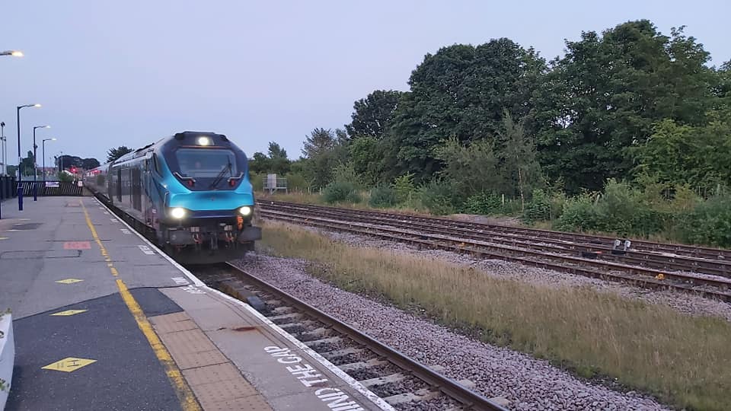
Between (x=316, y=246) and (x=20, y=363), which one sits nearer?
(x=20, y=363)

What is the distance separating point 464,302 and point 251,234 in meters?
5.94

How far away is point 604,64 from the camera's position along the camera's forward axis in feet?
114

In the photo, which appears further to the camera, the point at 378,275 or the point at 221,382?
the point at 378,275

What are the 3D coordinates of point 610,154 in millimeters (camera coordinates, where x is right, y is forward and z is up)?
(14550, 33438, 3055)

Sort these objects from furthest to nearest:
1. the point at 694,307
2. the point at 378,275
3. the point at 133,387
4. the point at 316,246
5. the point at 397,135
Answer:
the point at 397,135 → the point at 316,246 → the point at 378,275 → the point at 694,307 → the point at 133,387

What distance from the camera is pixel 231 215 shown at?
43.3ft

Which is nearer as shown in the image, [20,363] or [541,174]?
[20,363]

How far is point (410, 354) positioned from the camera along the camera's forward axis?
7070 mm

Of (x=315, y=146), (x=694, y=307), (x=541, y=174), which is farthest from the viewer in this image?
(x=315, y=146)

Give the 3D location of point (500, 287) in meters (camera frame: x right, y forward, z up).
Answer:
(2.55, 10.63, -1.55)

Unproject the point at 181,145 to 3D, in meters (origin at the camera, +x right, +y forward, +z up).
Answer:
(-4.37, 13.37, 1.42)

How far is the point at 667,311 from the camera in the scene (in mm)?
8742

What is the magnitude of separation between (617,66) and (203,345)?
33550 mm

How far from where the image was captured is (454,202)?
33.8 m

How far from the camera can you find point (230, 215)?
13.2m

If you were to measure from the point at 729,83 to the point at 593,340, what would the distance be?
117 ft

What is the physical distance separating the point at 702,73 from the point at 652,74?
3.55 meters

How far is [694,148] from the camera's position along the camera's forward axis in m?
25.5

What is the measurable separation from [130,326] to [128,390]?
2408mm

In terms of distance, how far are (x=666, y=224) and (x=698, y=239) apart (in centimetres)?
226

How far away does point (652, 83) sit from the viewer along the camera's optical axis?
107 feet

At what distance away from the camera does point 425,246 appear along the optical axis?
58.2ft
